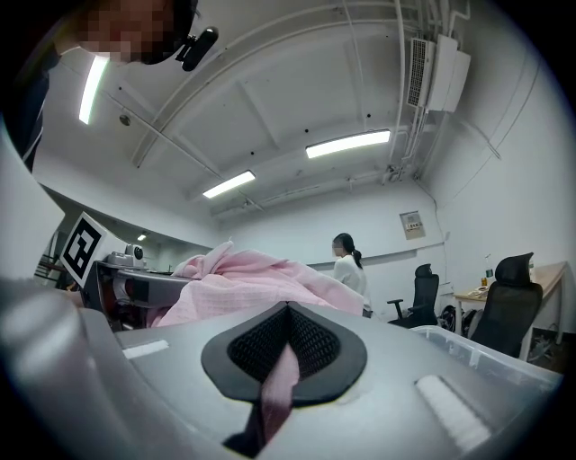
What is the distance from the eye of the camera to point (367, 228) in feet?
8.086

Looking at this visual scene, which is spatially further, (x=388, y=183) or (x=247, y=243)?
(x=247, y=243)

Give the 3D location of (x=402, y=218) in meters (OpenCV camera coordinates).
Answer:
(2.254, -0.260, 2.217)

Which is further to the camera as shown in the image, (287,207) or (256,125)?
(287,207)

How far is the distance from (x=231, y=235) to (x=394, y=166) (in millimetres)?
4181

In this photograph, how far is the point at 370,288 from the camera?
2218mm

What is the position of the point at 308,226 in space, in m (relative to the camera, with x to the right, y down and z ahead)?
(0.431, -0.110, 2.953)

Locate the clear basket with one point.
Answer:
[477,357]

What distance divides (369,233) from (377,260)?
54.4cm

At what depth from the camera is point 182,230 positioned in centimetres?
284.7

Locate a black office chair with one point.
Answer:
(510,305)

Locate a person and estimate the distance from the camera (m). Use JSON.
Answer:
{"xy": [349, 266], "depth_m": 1.085}

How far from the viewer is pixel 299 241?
294.8cm

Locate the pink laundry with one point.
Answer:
(243,287)

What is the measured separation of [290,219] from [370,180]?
2017 millimetres

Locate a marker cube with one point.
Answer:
(84, 244)

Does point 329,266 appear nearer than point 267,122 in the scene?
No

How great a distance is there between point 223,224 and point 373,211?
411.0 centimetres

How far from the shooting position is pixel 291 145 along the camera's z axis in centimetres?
207.4

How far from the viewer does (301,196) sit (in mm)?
3146

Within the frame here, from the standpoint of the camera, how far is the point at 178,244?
487.2 centimetres

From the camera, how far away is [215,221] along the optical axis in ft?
12.848
